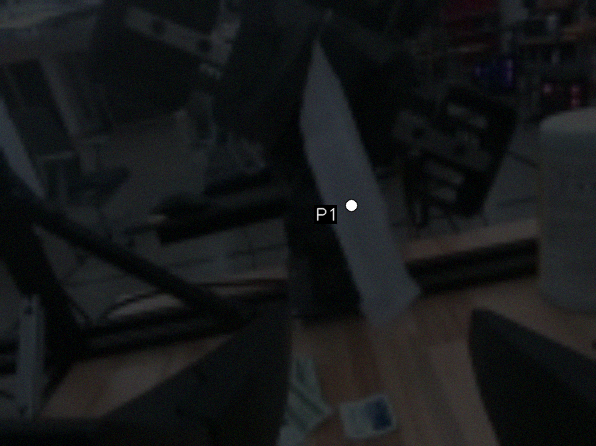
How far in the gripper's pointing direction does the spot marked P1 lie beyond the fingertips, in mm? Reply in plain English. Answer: Only counting the approach direction, the spot marked P1 is forward of the fingertip plane by 30 millimetres.
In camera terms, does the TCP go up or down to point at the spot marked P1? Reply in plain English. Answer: To face the spot marked P1 head-on, the arm should shift in its camera frame up.
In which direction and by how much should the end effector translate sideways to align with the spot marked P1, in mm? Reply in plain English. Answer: For the fingers to line up with the spot marked P1, the hand should shift 7 millimetres left.
